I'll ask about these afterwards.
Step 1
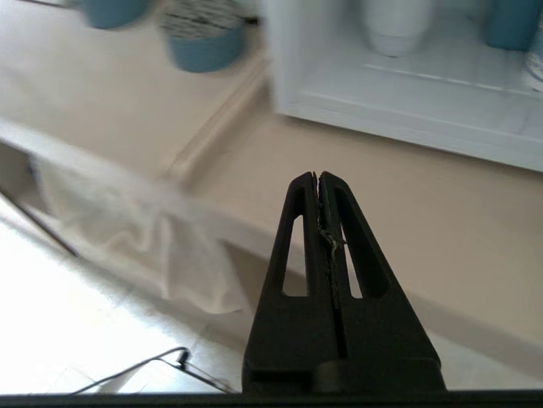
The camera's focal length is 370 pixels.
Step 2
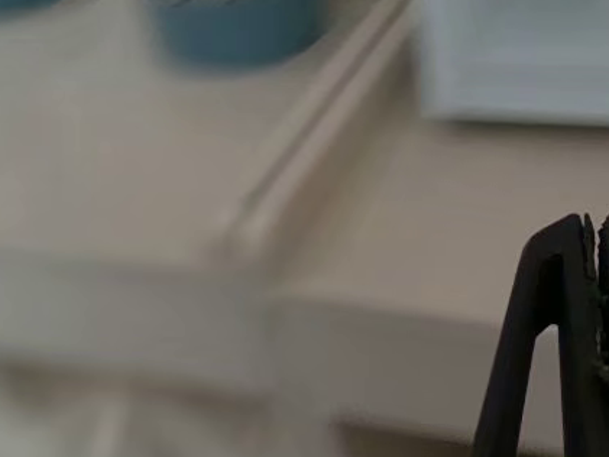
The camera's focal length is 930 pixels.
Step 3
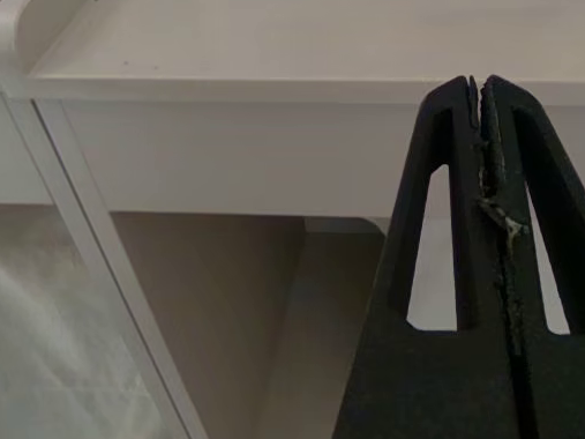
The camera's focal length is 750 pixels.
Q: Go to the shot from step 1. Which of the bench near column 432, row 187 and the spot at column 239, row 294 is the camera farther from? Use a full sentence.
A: Measured from the camera, the farther of the bench near column 432, row 187 and the spot at column 239, row 294 is the spot at column 239, row 294.
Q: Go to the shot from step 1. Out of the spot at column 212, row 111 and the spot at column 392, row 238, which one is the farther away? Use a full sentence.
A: For the spot at column 212, row 111 versus the spot at column 392, row 238, the deeper object is the spot at column 212, row 111.
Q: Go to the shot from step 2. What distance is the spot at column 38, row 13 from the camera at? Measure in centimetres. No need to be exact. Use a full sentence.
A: The distance from the camera to the spot at column 38, row 13 comes out to 75 cm.
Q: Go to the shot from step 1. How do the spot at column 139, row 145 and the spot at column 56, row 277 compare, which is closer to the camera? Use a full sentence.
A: The nearer to the camera, of the spot at column 139, row 145 and the spot at column 56, row 277, is the spot at column 139, row 145.
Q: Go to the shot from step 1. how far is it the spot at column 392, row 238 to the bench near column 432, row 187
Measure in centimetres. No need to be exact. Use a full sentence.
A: A straight line from the spot at column 392, row 238 to the bench near column 432, row 187 would be 8 cm long.
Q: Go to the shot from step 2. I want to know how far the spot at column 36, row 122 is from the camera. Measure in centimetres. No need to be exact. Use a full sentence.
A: The spot at column 36, row 122 is at a depth of 62 cm.
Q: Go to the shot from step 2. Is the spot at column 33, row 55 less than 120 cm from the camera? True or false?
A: True.
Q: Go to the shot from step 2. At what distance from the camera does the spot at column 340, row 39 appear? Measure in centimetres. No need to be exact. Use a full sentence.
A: The spot at column 340, row 39 has a depth from the camera of 65 cm.
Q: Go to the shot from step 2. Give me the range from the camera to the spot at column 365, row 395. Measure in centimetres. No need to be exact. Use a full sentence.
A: In camera coordinates, the spot at column 365, row 395 has a depth of 49 cm.
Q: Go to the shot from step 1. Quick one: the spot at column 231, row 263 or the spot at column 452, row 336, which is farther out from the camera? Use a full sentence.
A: Of the spot at column 452, row 336 and the spot at column 231, row 263, the more remote from the camera is the spot at column 231, row 263.
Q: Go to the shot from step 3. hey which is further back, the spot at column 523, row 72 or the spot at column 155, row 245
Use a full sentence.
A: Given the spot at column 523, row 72 and the spot at column 155, row 245, the farther one from the lens is the spot at column 155, row 245.
